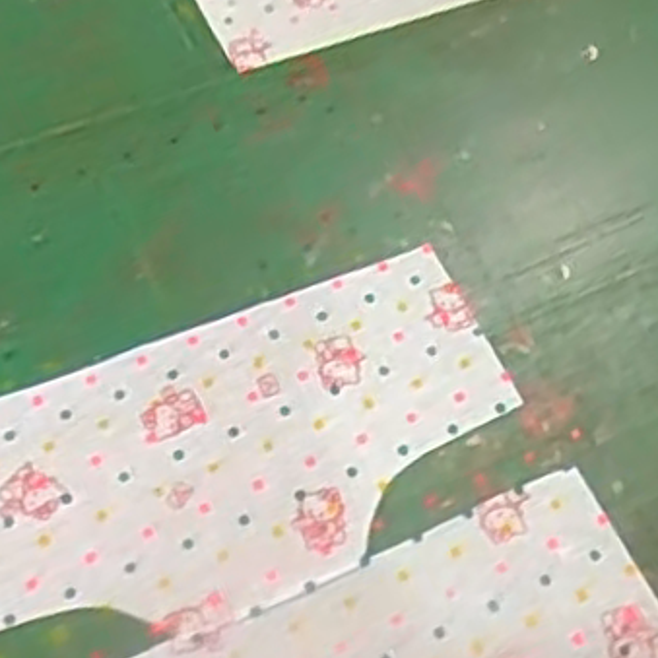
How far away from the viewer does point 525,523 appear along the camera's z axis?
58.8 centimetres

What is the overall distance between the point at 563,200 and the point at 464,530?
0.24 meters

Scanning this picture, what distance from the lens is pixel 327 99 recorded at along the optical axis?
768mm

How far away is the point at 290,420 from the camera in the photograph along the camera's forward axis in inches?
24.62

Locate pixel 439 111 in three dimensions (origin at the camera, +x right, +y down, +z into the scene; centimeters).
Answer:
(7.2, -14.0, 76.4)

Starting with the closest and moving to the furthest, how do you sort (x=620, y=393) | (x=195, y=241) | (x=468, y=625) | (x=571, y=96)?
(x=468, y=625) < (x=620, y=393) < (x=195, y=241) < (x=571, y=96)

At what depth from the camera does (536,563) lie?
575mm

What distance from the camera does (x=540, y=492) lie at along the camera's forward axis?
1.965 ft

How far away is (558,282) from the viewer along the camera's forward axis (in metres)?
0.68

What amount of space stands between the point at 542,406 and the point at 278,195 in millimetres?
211

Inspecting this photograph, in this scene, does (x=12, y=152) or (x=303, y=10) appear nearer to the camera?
(x=12, y=152)

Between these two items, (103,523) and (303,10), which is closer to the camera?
(103,523)

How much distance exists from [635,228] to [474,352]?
0.14 metres

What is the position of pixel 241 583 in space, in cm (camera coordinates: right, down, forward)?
(-4.2, 12.3, 57.1)

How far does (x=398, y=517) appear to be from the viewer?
1.934ft

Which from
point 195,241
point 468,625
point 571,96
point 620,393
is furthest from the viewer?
point 571,96

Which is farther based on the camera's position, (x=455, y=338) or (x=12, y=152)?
(x=12, y=152)

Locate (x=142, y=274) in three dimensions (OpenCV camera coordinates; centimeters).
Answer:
(-10.6, -3.1, 68.6)

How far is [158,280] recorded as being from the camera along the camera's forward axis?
68.4 centimetres

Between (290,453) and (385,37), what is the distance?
0.34 m

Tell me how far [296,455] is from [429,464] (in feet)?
0.23

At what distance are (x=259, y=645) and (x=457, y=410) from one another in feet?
0.54

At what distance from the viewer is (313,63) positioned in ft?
2.60
